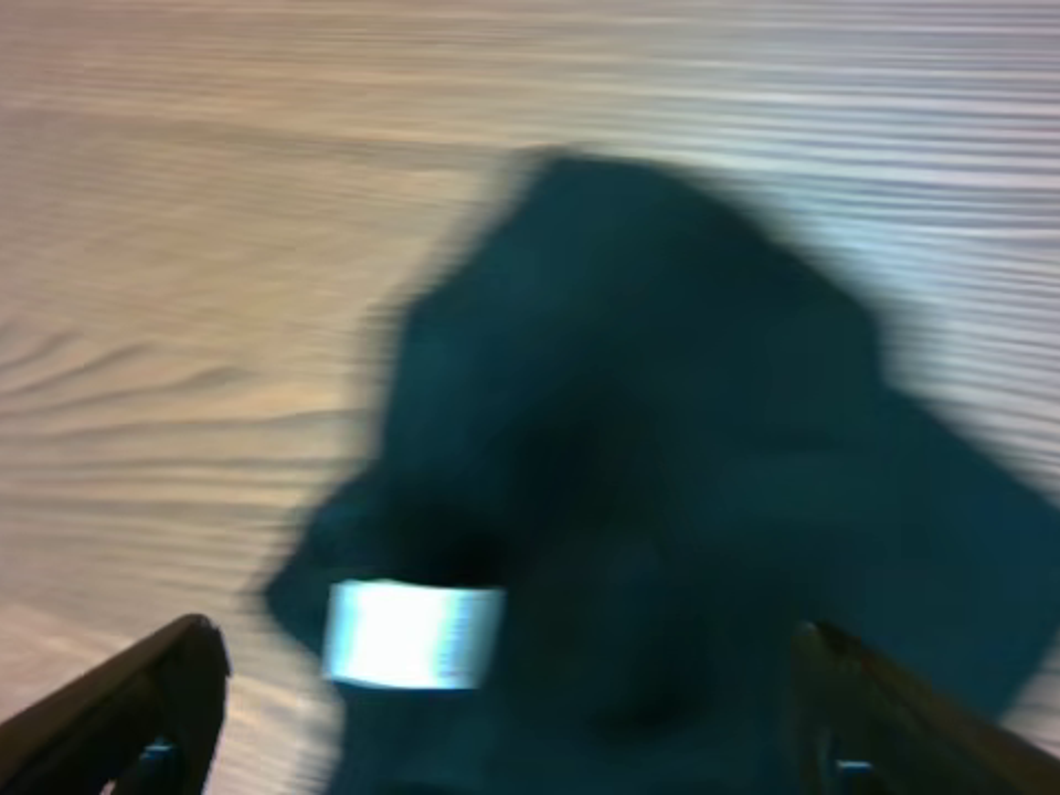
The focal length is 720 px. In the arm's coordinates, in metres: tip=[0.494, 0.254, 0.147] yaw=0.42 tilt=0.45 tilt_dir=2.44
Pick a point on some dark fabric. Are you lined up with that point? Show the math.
Dark fabric: pixel (656, 462)
Going straight down, the gripper lands at: (596, 486)
Gap right in the image: about 0.020 m
Gap up in the image: about 0.008 m
Image right, in the arm's axes = (cos(yaw), sin(yaw)) = (cos(0.42), sin(0.42)) = (0.913, 0.408)
Image up, in the arm's axes = (-sin(yaw), cos(yaw)) = (-0.408, 0.913)
Move = gap right * image right + gap up * image up = 0.020 * (0.913, 0.408) + 0.008 * (-0.408, 0.913) = (0.015, 0.015) m
Target = tip + move = (0.494, 0.254) + (0.015, 0.015) = (0.509, 0.269) m
Length of the move = sqrt(0.015^2 + 0.015^2) = 0.021 m
Lined up (within 0.02 m)? 0.021 >= 0.02, so no
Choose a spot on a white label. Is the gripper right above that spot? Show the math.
White label: pixel (411, 632)
Going straight down, the gripper lands at: (596, 486)
Gap right in the image: about -0.065 m
Gap up in the image: about -0.055 m
Image right, in the arm's axes = (cos(yaw), sin(yaw)) = (cos(0.42), sin(0.42)) = (0.913, 0.408)
Image up, in the arm's axes = (-sin(yaw), cos(yaw)) = (-0.408, 0.913)
Move = gap right * image right + gap up * image up = -0.065 * (0.913, 0.408) + (-0.055) * (-0.408, 0.913) = (-0.037, -0.077) m
Target = tip + move = (0.494, 0.254) + (-0.037, -0.077) = (0.457, 0.177) m
Length of the move = sqrt((-0.037)^2 + (-0.077)^2) = 0.085 m
Lined up (within 0.02 m)? 0.085 >= 0.02, so no
